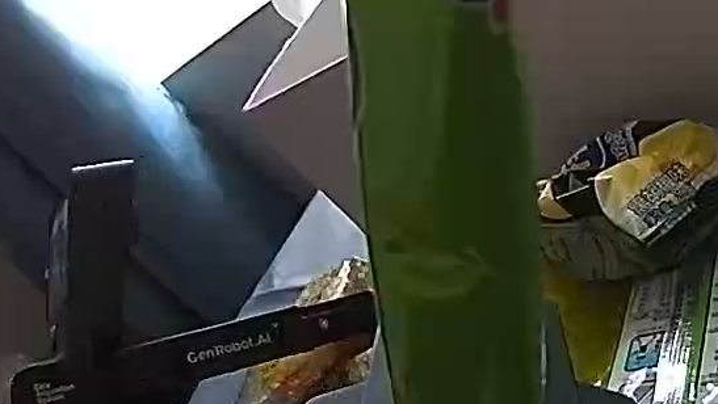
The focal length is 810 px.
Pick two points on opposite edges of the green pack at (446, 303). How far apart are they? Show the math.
Real size: about 1.5 cm
Edge pixels: (379, 309), (539, 295)
Apparent size = sqrt((539 - 379)^2 + (309 - 295)^2) = 161 px
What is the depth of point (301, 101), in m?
0.40
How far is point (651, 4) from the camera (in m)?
0.28
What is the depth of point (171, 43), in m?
0.93
